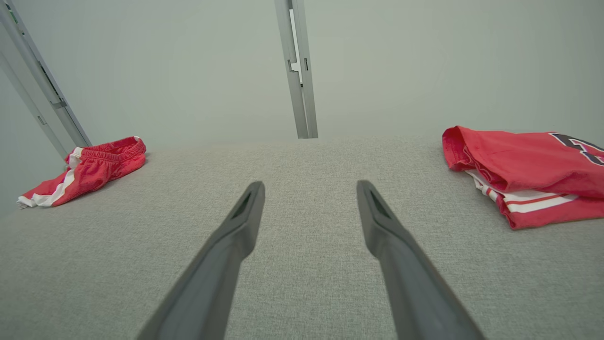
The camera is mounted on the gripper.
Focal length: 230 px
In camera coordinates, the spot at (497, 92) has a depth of 65 cm.
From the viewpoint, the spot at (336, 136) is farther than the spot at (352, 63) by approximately 13 cm.
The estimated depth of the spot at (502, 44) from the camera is 59 cm.
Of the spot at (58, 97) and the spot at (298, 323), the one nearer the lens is the spot at (298, 323).
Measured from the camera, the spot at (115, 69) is 85 cm away.
